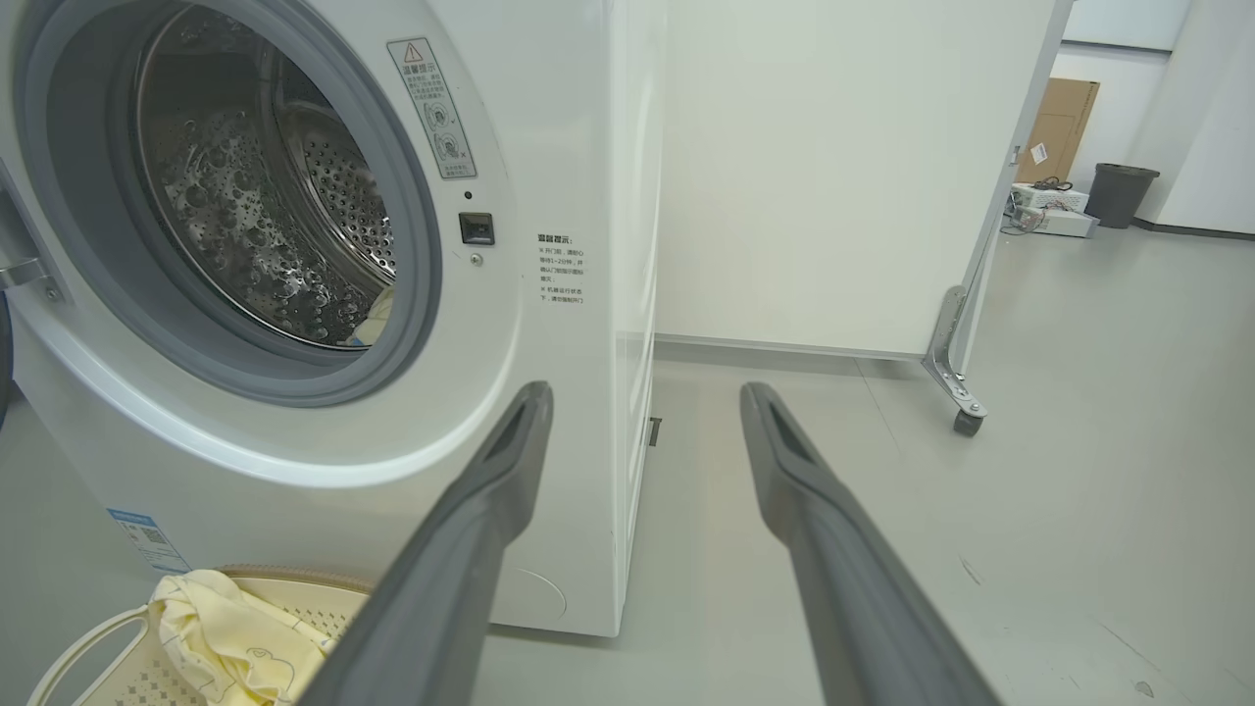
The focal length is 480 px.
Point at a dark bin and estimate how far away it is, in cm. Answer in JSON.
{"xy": [1122, 182], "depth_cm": 289.9}
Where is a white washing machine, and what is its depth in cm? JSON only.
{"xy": [216, 405], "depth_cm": 41.6}
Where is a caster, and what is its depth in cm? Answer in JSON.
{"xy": [965, 423], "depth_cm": 85.8}
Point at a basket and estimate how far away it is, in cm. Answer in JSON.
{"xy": [137, 668], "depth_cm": 37.8}
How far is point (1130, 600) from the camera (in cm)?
57.0
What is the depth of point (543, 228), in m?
0.276
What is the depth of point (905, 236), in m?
0.860
